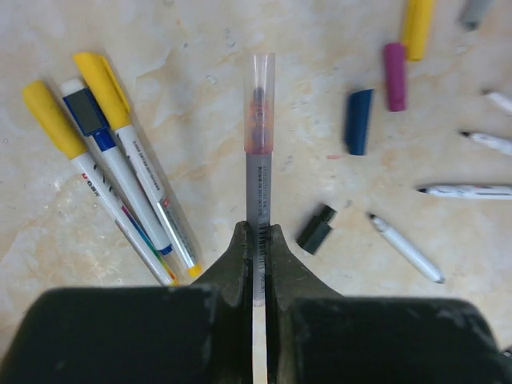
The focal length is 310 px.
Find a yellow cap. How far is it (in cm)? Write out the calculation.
Location: (40, 102)
Endpoints: (42, 128), (62, 114)
Size in pixels = sqrt((62 - 42)**2 + (128 - 114)**2) = 24 px
Actual size ~ 1.3 cm
Depth = focal length * actual size / size in pixels = 310 * 1.3 / 24 = 16.8 cm
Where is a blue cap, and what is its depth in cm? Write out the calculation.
Location: (360, 100)
Endpoints: (353, 154), (360, 91)
Size in pixels = sqrt((360 - 353)**2 + (154 - 91)**2) = 63 px
Actual size ~ 4.0 cm
Depth = focal length * actual size / size in pixels = 310 * 4.0 / 63 = 19.7 cm
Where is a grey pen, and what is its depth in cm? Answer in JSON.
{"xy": [260, 70], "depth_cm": 11.4}
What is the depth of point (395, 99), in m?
0.199
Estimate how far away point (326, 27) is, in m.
0.189
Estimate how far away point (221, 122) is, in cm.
19.0
